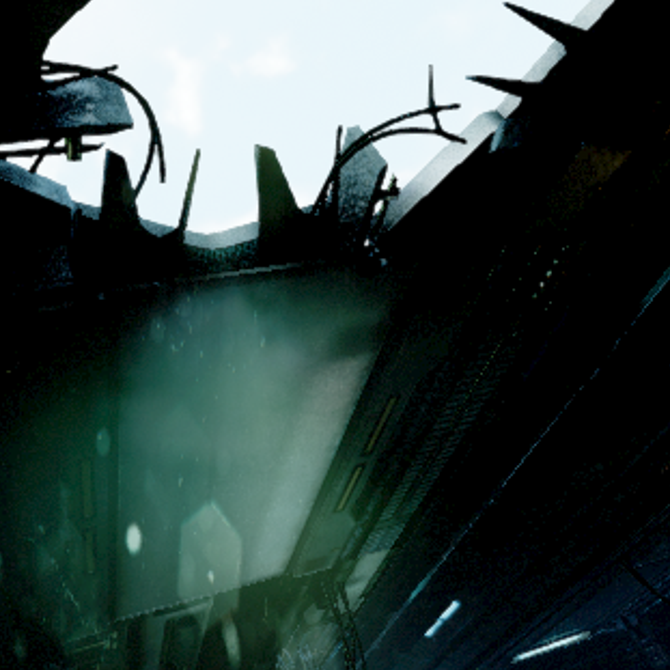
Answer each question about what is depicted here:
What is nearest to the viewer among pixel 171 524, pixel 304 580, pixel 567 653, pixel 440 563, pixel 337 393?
pixel 337 393

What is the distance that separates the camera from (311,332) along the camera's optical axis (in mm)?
3301

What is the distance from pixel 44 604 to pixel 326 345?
9.54 feet

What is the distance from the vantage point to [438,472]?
5.26 m

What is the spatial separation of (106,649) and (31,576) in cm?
152

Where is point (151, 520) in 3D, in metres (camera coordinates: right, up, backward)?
(-1.13, -1.10, -4.16)

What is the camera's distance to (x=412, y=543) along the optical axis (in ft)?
26.5

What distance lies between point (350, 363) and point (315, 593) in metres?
3.40

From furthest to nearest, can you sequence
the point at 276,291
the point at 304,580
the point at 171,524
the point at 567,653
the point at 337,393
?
the point at 567,653, the point at 304,580, the point at 171,524, the point at 337,393, the point at 276,291

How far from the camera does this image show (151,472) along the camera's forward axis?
3726 millimetres

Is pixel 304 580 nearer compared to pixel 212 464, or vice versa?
pixel 212 464

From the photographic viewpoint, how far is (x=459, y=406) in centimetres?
452

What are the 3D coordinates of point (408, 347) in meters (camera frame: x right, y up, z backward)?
(0.34, -0.05, -3.68)

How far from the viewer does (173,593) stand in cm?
520

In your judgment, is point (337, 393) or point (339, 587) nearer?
point (337, 393)

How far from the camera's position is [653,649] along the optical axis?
536 inches

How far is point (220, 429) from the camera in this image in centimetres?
366

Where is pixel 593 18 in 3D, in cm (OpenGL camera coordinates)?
(96, 121, -270)

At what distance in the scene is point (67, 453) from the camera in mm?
3189

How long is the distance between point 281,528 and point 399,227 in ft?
8.96

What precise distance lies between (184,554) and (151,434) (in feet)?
5.34

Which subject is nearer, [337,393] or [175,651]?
[337,393]

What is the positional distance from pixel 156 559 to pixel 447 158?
3228 millimetres
